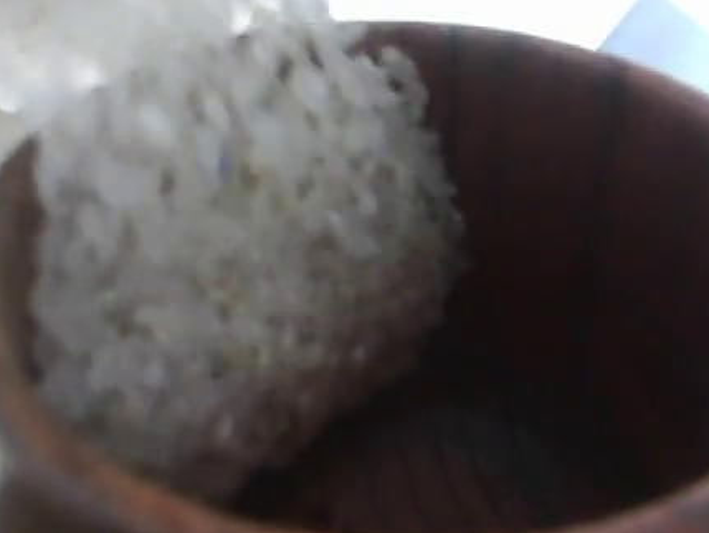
how far away is the spot at (98,515) from the camera in this shot
I need it in metres. 0.053
What's the distance to the spot at (683,58) from the camera position? I need it in metres. 0.426
The spot at (683,58) from the spot at (567,28), distance? I need it in metres. 0.106
From the camera's point of view, is the spot at (666,530) more than 0.025 meters away? yes
Is the spot at (701,57) at less than 0.9 meters from the camera? yes
